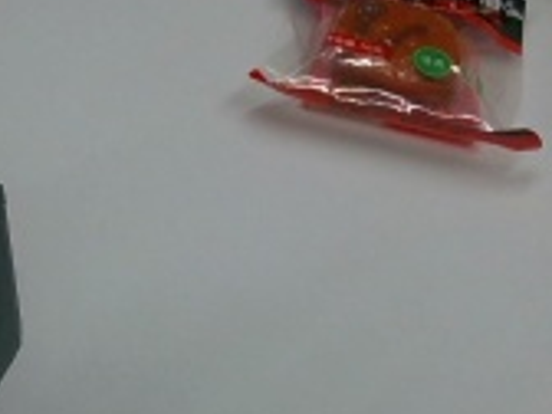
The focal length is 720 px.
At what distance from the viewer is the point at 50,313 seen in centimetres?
21.4

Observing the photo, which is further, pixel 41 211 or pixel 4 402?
pixel 41 211

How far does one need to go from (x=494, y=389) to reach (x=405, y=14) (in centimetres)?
17.5

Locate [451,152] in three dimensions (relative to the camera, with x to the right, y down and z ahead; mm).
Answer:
(72, -22, 297)

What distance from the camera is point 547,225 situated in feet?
0.903

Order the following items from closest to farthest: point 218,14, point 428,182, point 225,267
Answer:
point 225,267 < point 428,182 < point 218,14

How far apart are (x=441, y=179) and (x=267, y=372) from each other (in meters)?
0.116

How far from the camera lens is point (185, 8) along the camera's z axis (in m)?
0.342

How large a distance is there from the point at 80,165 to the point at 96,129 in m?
0.021

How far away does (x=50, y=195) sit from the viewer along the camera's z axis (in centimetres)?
24.8

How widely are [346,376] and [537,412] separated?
0.195ft

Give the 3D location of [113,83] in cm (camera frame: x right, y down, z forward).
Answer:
(-6.7, -5.0, 29.4)

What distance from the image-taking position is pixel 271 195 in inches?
10.39

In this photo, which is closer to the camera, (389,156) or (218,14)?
(389,156)

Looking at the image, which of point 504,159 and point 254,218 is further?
point 504,159

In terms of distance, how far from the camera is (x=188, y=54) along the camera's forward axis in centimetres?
31.6

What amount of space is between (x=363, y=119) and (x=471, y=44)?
0.076m

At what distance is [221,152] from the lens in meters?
0.276

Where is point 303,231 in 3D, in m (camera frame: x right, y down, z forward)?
(0.010, 0.009, 0.253)

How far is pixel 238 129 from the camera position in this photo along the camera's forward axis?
0.287m

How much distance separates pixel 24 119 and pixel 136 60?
5.9cm

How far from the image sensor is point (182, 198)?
0.838 ft

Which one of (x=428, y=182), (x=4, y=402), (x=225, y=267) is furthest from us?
(x=428, y=182)
